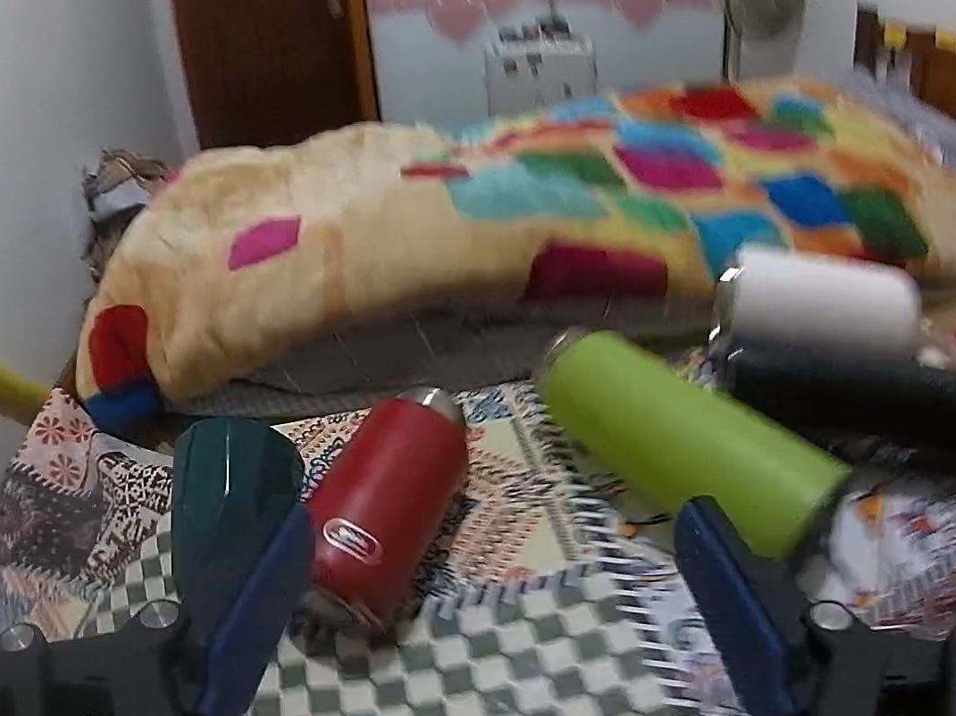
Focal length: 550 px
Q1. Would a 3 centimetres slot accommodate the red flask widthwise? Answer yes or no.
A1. no

